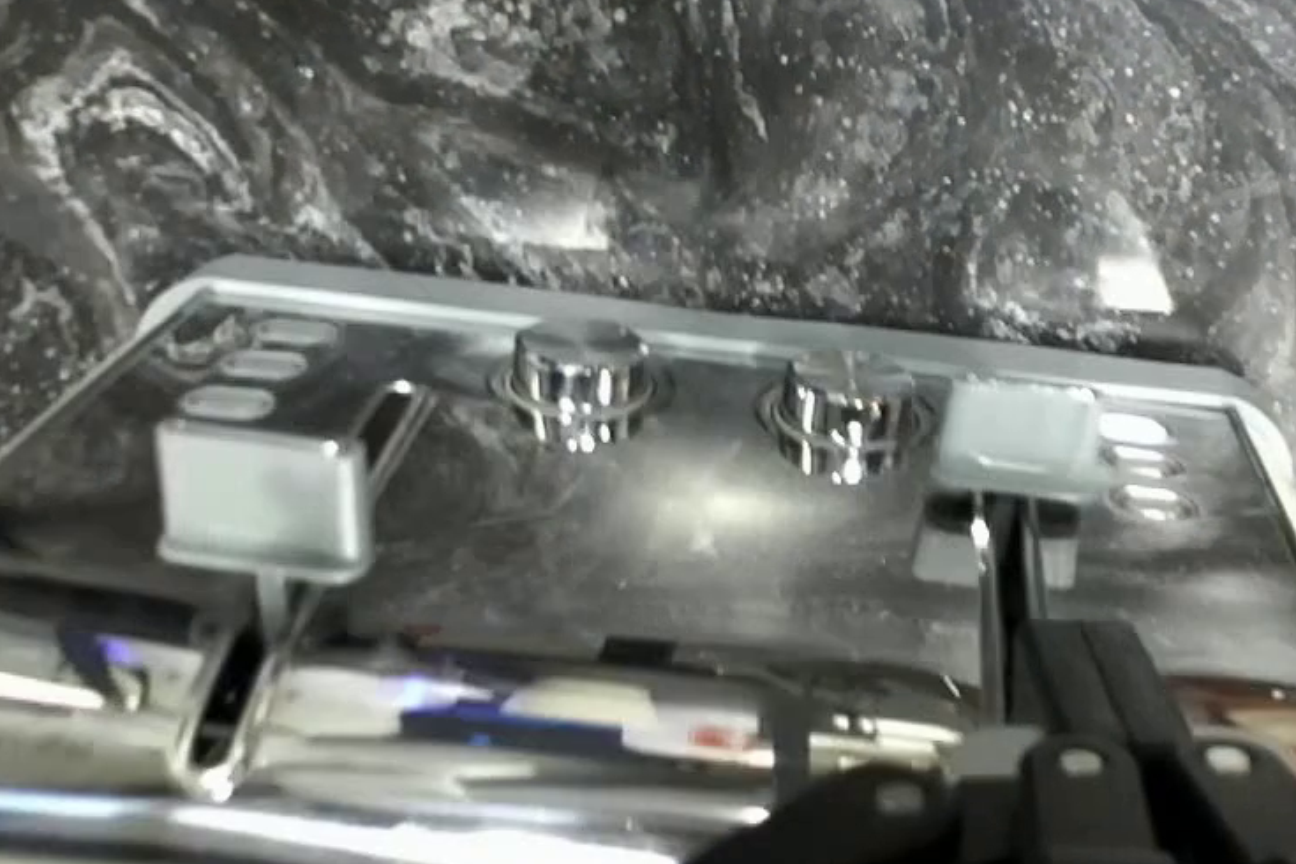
need width of the raised lever at (263, 496) Roughly 31 millimeters.
Looking at this photo, what's the depth of the raised lever at (263, 496)? Roughly 194 millimeters.
Give me the range from the camera to the lowered lever at (1021, 436). Roughly 272 millimeters.
